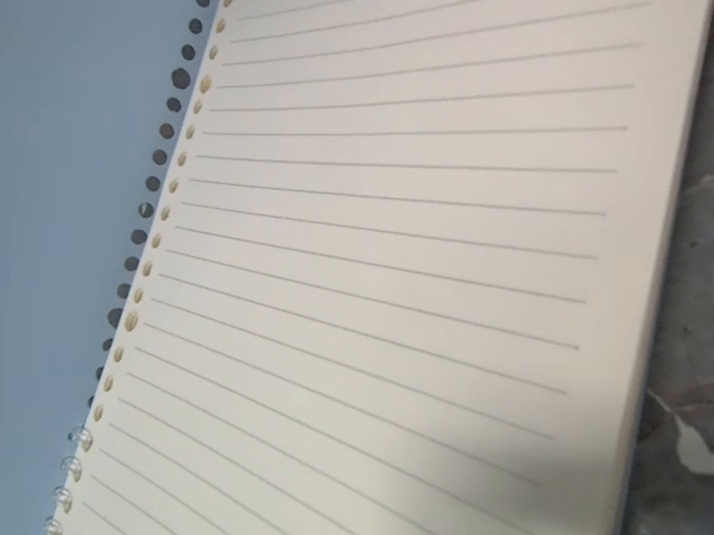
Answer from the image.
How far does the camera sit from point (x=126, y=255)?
23.6 cm.
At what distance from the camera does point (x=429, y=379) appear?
13.3 cm.
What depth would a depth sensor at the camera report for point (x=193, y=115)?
24.1 cm.
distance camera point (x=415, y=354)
13.8 cm.
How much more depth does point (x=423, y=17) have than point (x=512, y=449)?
4.7 cm.
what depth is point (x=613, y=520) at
10.0 cm.
